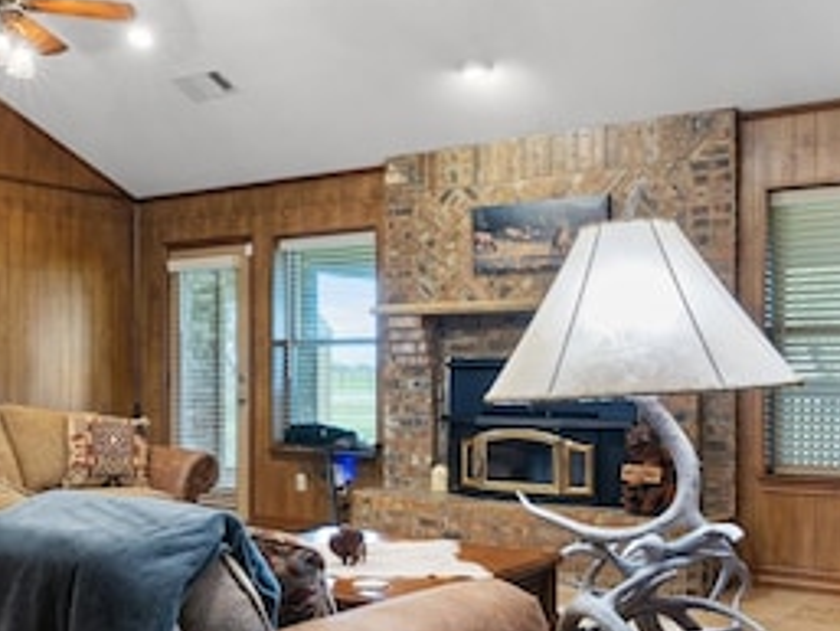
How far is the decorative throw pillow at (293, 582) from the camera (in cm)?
211.9
